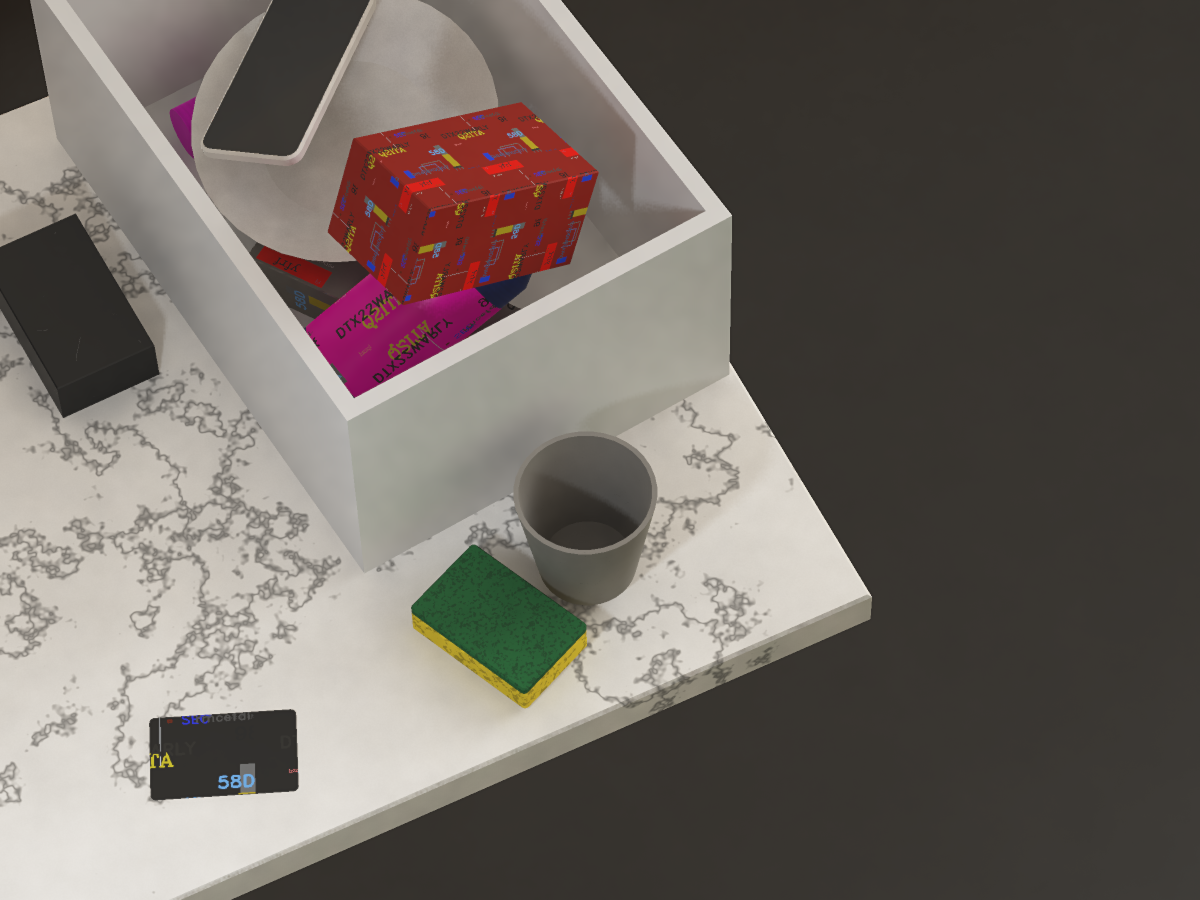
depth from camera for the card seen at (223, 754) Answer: Somewhere near 2.70 metres.
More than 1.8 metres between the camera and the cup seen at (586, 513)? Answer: Yes
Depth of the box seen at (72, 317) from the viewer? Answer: Around 2.82 metres.
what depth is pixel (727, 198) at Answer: Depth: 3.97 metres.
